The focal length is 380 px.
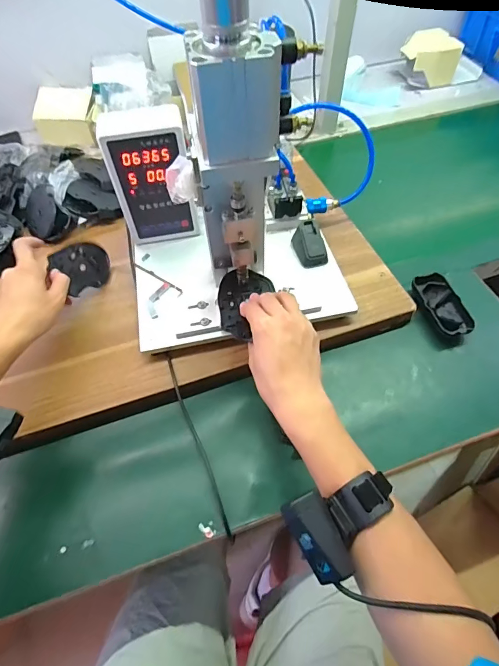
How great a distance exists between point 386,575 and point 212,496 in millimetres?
211

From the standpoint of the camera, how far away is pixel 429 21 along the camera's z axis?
110.4cm

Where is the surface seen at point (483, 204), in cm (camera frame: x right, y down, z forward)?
(71.4, -39.0, 117.2)

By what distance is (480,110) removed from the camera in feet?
3.340

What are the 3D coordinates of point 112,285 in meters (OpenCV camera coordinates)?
(-0.219, -0.077, 0.615)

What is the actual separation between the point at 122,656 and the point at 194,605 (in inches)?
3.91

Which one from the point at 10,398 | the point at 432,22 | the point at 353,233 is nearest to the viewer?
the point at 10,398

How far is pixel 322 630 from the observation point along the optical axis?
488 millimetres

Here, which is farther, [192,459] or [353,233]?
[353,233]

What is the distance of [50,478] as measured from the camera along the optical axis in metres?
0.492

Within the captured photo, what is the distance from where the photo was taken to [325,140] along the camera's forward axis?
903 mm

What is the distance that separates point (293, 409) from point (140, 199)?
38.4 centimetres

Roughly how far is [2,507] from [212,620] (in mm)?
315

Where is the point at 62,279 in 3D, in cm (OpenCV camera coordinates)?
(-24.8, -7.1, 51.2)

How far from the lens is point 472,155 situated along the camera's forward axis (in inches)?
43.25

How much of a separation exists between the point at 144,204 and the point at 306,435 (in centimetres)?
40.8

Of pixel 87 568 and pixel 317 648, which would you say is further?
pixel 317 648

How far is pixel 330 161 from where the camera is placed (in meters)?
0.957

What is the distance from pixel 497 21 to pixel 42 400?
133.2 centimetres

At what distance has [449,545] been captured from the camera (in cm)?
70.1

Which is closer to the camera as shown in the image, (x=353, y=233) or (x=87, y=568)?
(x=87, y=568)

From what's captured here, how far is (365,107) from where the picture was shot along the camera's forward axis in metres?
0.948

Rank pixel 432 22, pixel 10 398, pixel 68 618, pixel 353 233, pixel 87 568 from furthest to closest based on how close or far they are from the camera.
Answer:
pixel 432 22 → pixel 68 618 → pixel 353 233 → pixel 10 398 → pixel 87 568
